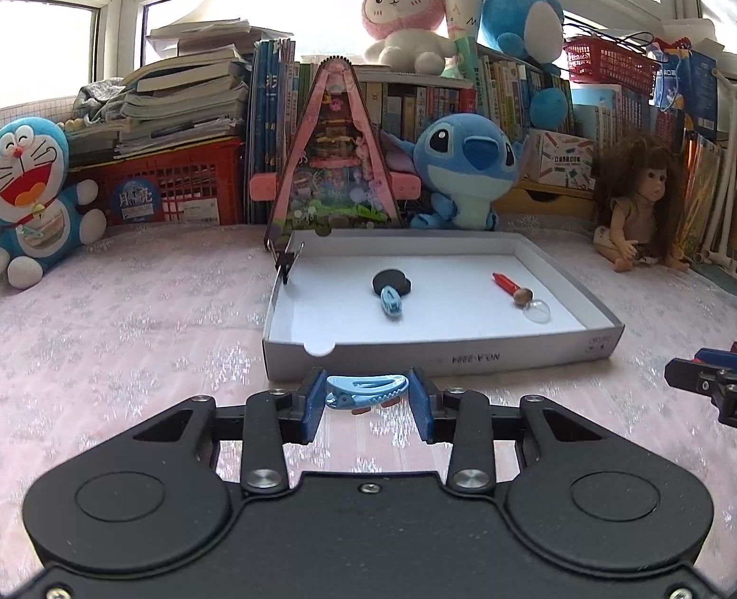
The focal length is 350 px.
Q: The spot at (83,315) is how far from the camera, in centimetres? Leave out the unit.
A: 28.6
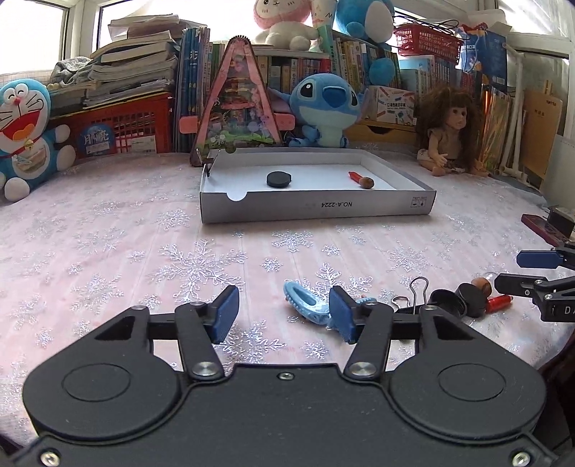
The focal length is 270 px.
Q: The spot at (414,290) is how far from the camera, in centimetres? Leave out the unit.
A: 20.4
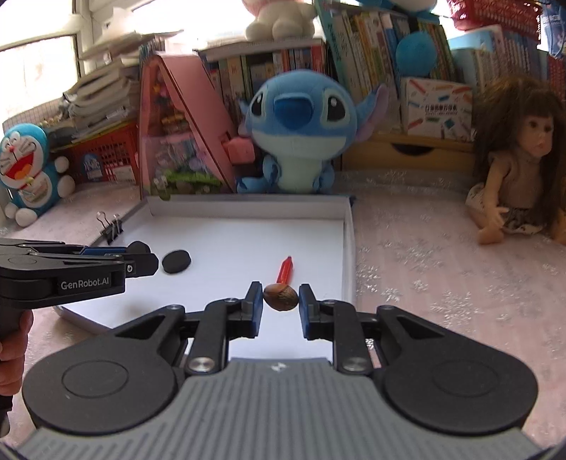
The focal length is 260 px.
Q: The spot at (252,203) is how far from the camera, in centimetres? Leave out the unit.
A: 34.2
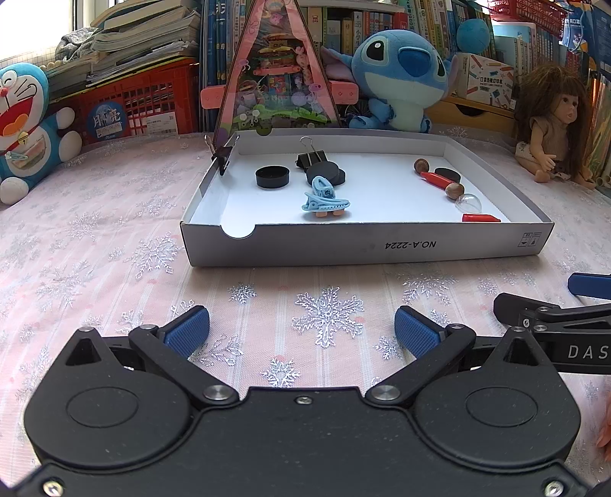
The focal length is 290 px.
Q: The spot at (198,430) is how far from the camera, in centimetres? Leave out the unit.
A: 4.7
